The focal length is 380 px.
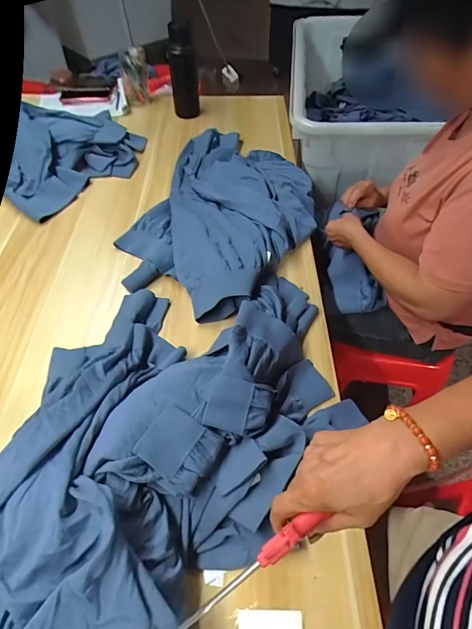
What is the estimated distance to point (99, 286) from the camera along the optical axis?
0.776 m

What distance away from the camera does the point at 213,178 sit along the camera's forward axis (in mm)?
903

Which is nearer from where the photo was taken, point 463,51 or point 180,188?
point 463,51

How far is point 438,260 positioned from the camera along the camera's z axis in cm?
60.5

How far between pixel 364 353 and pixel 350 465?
622 millimetres

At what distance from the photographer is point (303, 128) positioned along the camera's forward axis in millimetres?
987

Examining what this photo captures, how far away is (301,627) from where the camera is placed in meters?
0.443

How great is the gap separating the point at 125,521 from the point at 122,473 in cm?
5.4

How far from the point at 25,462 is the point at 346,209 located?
736 millimetres

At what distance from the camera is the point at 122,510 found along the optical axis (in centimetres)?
43.7

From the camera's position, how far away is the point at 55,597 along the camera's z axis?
0.376 meters

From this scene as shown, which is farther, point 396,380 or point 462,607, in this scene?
point 396,380

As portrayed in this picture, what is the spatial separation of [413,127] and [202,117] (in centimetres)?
61.1

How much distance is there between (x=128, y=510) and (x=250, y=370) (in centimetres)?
23.5

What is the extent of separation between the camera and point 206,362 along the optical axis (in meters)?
0.591

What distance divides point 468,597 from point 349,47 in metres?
1.310

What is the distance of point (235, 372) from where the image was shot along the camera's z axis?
53.2cm

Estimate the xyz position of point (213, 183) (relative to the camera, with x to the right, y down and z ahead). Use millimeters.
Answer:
(-53, -310, 890)

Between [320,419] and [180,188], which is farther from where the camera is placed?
[180,188]

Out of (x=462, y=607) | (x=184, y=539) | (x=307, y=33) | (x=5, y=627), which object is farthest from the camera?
(x=307, y=33)

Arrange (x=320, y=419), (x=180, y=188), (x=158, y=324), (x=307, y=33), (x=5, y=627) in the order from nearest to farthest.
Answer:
(x=5, y=627) < (x=320, y=419) < (x=158, y=324) < (x=180, y=188) < (x=307, y=33)

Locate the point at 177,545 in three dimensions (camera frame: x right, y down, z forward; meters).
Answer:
(-0.072, 0.285, 0.464)

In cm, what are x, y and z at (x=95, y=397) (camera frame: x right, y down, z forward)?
(-19.4, 11.5, 51.6)
